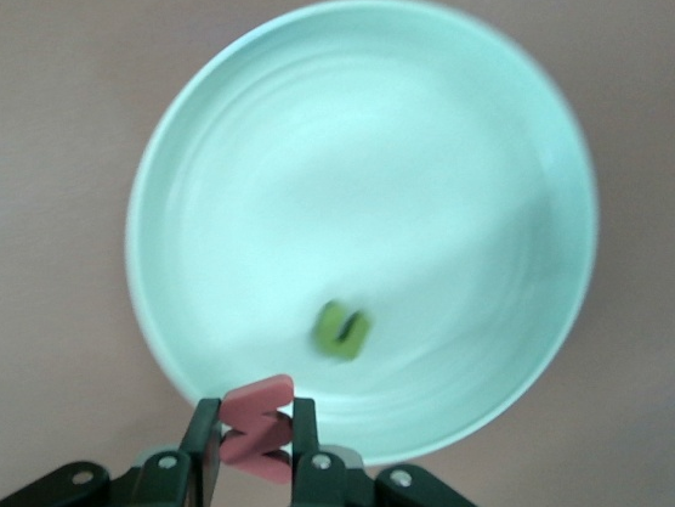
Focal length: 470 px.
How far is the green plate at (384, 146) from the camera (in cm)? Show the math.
Actual size ≈ 19.6 cm
Edges: (149, 145), (583, 298)
Size in the image = √((583 − 149)² + (298 − 145)²) = 460 px
Depth = focal length × actual size / size in the image = 470 × 19.6 / 460 = 20.0 cm
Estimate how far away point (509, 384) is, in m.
0.219
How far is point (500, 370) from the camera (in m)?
0.223
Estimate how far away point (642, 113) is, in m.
0.218
